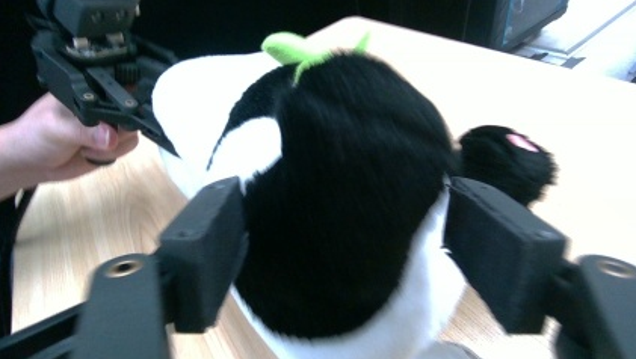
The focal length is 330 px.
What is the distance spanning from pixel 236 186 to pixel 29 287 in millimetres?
351

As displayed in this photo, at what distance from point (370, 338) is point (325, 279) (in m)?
0.030

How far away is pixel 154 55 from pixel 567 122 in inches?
14.70

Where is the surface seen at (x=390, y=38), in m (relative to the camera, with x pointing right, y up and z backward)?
(0.115, 0.224, -0.520)

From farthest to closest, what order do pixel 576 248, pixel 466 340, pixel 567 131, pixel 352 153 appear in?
pixel 567 131 → pixel 576 248 → pixel 466 340 → pixel 352 153

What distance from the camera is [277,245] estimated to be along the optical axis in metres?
0.110

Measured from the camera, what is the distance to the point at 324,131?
9.9cm

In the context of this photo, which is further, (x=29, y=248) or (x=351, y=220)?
(x=29, y=248)

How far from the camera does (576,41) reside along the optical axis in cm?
149.4

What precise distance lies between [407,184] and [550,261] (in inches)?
1.73

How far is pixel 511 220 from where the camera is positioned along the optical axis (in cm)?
6.8

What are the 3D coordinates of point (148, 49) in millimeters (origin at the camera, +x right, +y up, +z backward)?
(-131, 101, -252)

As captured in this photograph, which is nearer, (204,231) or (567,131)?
(204,231)

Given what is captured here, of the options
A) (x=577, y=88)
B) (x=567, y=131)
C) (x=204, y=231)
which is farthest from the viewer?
(x=577, y=88)

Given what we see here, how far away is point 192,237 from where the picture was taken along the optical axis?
0.064 meters

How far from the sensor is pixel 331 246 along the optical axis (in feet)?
0.341

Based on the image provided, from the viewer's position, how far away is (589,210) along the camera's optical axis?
9.68 inches

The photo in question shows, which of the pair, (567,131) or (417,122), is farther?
(567,131)

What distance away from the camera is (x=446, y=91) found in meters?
0.388

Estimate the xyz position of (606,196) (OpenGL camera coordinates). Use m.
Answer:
(0.222, -0.013, -0.251)

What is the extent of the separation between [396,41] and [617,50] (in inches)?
59.46

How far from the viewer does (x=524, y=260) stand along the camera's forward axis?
6.2 cm

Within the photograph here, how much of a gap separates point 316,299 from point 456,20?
1.357 meters
